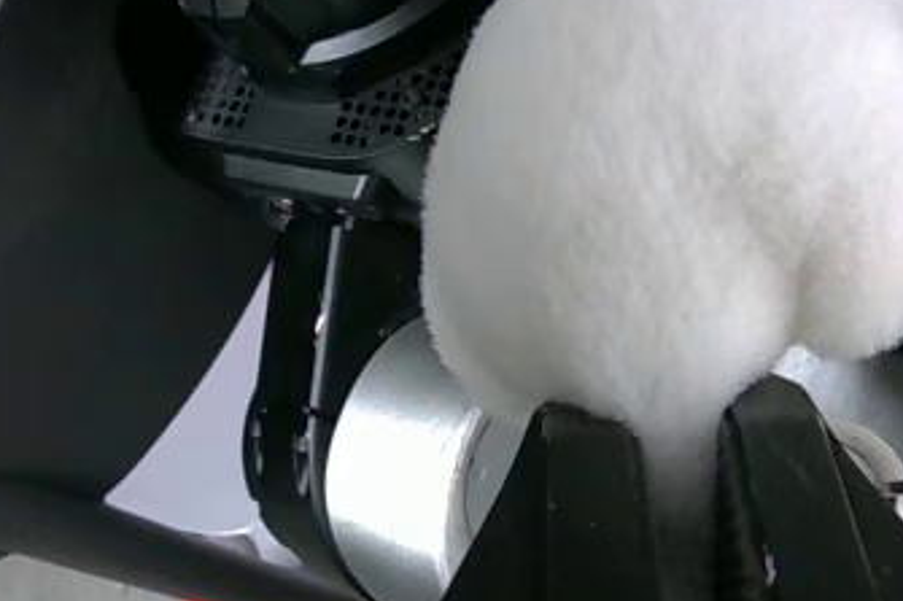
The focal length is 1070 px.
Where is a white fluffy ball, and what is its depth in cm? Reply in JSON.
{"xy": [710, 160], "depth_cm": 8.1}
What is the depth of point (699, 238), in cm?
8.0
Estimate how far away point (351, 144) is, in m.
0.22
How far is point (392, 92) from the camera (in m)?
0.21
